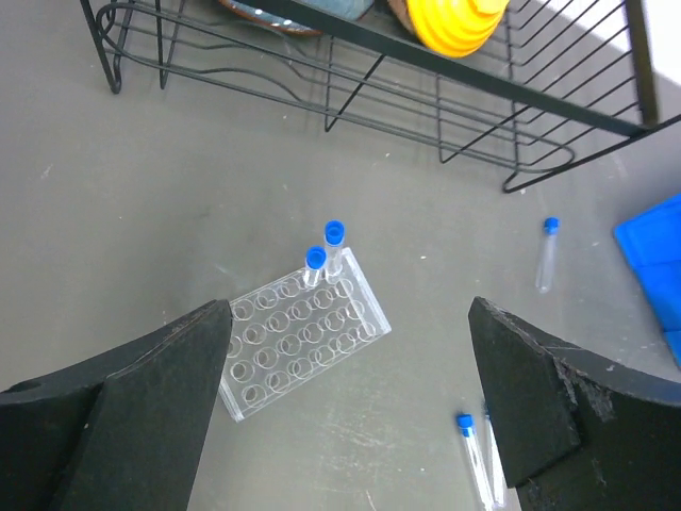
Q: I want the depth gap: how far behind pixel (56, 357) is pixel (399, 473)?
A: 6.3 cm
Q: How far away from the viewer does pixel (362, 251) sit?
A: 37.5 cm
Q: Who is nearer to the camera, pixel (548, 91) or pixel (222, 112)?
A: pixel (222, 112)
Q: Distance from camera to pixel (317, 398): does it exceed 20 cm?
A: yes
Q: how far apart pixel (222, 112) and pixel (317, 398)
A: 25.4 cm
Q: How much distance separates the camera from pixel (552, 373)?
A: 8.8 cm
